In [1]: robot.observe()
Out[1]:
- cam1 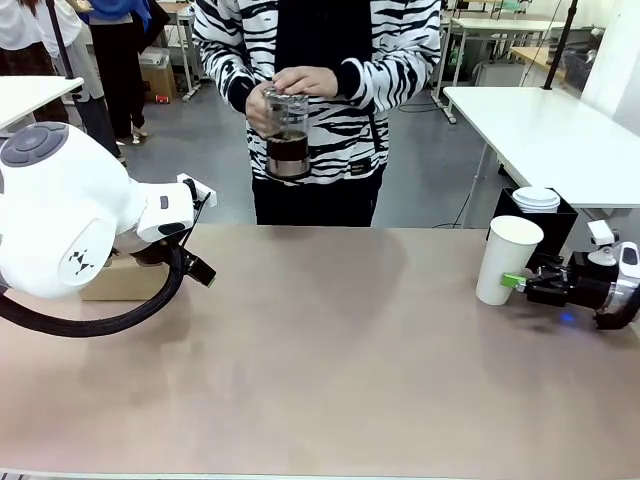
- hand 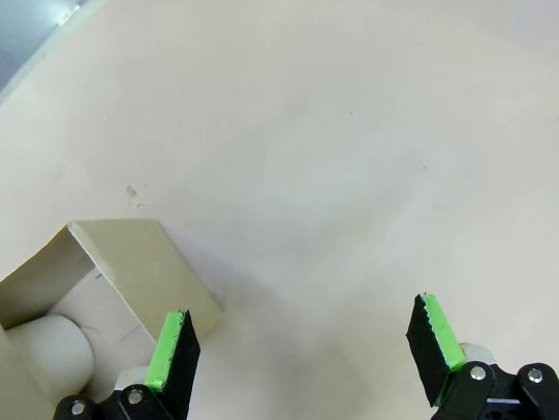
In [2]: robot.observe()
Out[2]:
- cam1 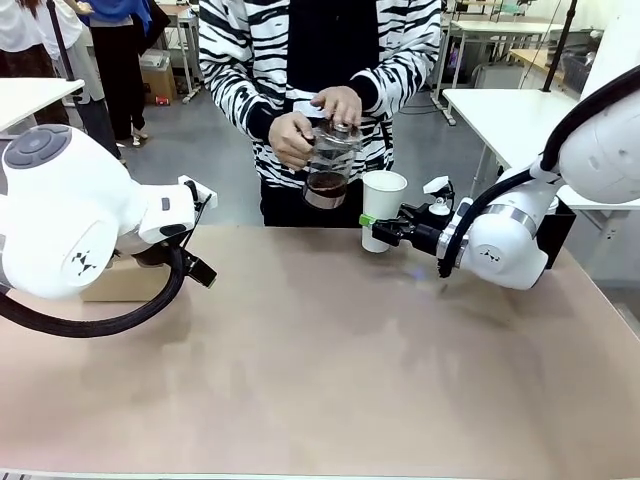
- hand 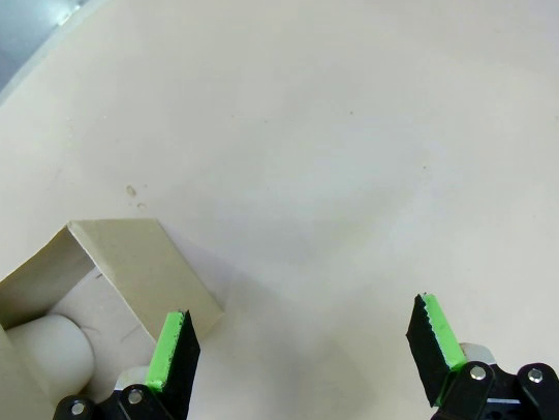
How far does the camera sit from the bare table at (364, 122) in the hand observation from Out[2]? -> It's about 23.8 centimeters away.
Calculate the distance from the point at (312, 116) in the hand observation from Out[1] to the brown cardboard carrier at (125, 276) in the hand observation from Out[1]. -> Around 15.4 centimeters.
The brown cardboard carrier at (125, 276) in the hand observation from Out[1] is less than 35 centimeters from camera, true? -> yes
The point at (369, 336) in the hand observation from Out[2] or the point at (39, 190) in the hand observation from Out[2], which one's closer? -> Should be the point at (369, 336) in the hand observation from Out[2].
